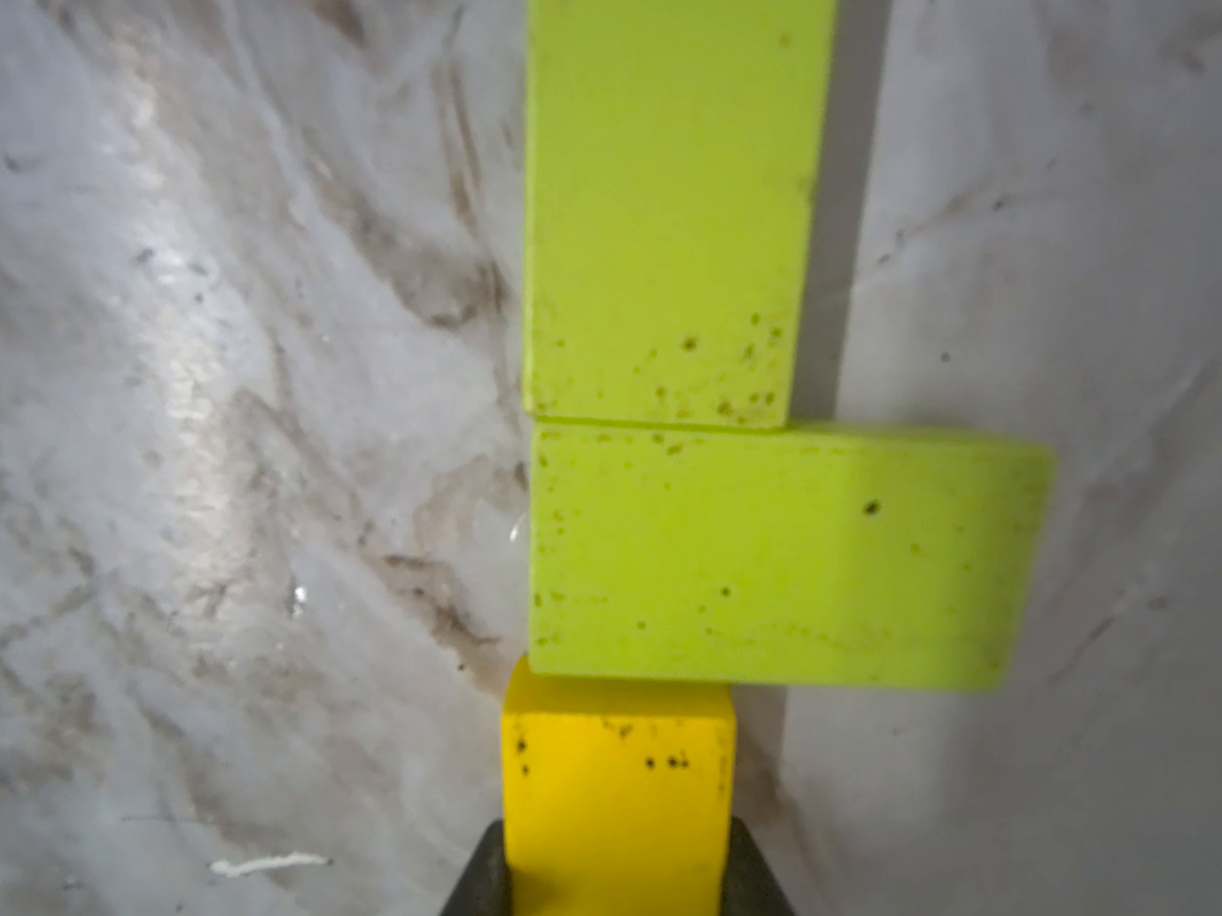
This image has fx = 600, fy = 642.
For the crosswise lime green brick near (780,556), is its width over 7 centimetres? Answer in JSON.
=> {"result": false}
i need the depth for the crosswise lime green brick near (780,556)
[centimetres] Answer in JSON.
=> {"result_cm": 7.0}
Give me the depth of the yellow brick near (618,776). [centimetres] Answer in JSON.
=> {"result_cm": 7.7}
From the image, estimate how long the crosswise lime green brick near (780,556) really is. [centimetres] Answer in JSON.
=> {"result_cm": 5.9}
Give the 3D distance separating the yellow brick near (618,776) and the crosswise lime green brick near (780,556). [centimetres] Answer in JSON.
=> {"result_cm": 3.4}
